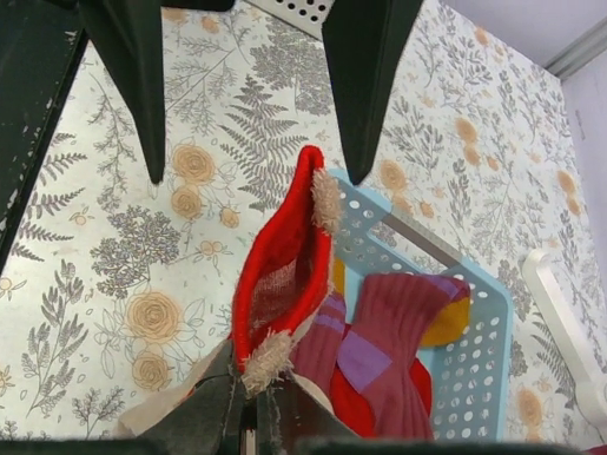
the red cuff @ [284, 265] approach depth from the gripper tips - 9 millimeters
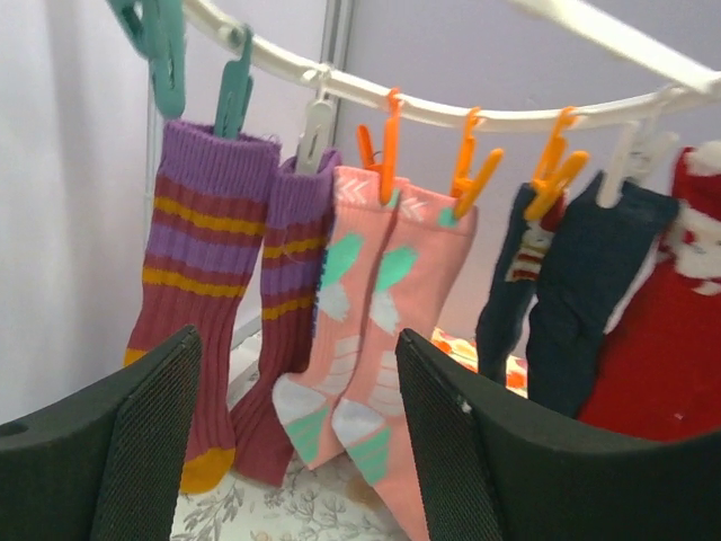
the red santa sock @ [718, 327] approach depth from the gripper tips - 80 millimeters
